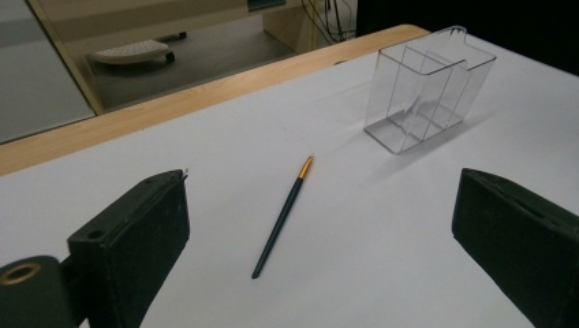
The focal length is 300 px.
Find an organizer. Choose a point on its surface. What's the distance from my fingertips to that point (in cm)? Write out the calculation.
Where the fingertips would meet: at (314, 183), depth ≈ 11.4 cm
Organizer: at (433, 100), depth ≈ 30.0 cm
Ahead = object depth - fingertip depth = 30.0 - 11.4 = 18.6 cm
Right of the fingertips ≈ 13.7 cm
Down from the fingertips ≈ -7.2 cm
Straight-line distance = √(ahead² + right² + down²) = √(18.6² + 13.7² + (-7.2)²) = 24.2 cm
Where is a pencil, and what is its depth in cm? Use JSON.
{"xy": [292, 196], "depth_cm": 29.2}
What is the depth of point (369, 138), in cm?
35.7
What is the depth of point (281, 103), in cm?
41.1
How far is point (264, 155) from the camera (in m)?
0.34
